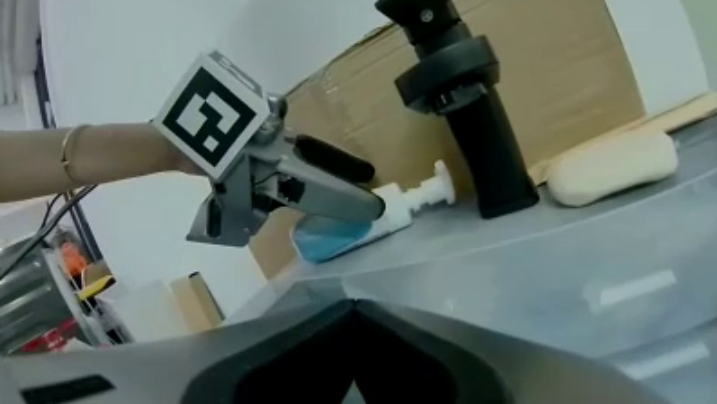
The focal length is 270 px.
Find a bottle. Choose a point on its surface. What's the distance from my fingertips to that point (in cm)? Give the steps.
Where the fingertips would meet: pixel (345, 301), depth ~ 10.7 cm
Bottle: pixel (317, 236), depth ~ 26.0 cm
Ahead = object depth - fingertip depth = 26.0 - 10.7 = 15.3 cm
Right of the fingertips ~ -3.6 cm
Down from the fingertips ~ 0.9 cm
Total distance = sqrt(ahead**2 + right**2 + down**2) = sqrt(15.3**2 + (-3.6)**2 + 0.9**2) = 15.7 cm
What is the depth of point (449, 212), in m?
0.248
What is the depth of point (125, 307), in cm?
67.8
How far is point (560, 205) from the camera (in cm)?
16.6
